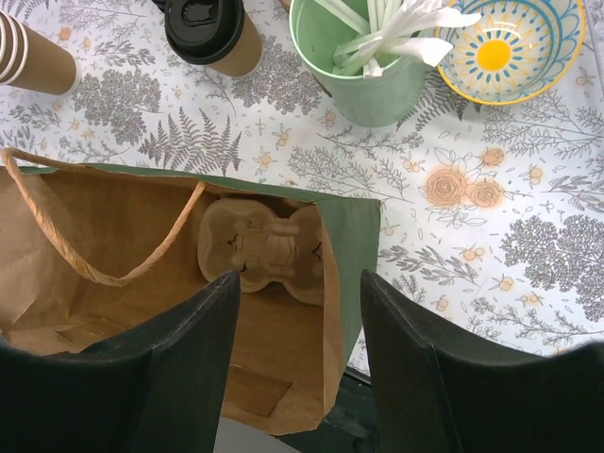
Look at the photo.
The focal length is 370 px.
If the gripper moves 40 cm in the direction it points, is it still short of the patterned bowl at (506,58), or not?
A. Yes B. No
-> B
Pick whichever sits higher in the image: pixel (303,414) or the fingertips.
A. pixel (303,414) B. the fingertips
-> B
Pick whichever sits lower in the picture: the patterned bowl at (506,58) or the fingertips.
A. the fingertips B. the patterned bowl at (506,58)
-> A
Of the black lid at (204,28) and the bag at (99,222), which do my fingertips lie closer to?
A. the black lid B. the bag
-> B
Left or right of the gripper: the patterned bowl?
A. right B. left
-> A
